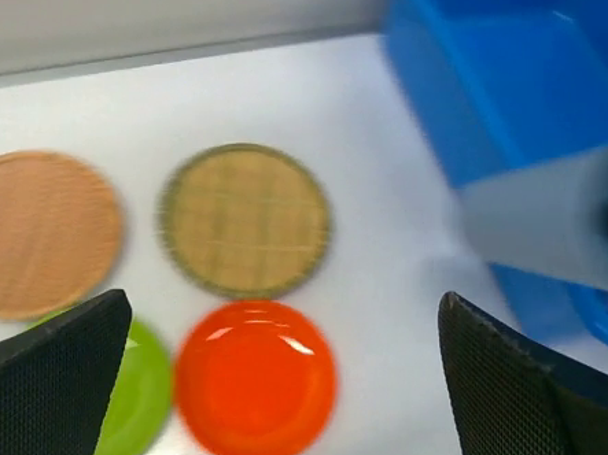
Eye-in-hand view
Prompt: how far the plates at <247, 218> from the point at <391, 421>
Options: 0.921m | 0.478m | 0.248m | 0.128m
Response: 0.248m

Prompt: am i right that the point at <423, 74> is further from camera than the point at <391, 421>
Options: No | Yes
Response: Yes

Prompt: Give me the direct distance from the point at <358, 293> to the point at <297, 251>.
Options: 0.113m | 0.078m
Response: 0.078m

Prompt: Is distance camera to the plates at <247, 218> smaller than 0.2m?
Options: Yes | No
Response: No

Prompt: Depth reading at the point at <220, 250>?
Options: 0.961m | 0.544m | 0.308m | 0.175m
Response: 0.544m

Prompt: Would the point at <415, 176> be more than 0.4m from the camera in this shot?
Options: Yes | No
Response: Yes

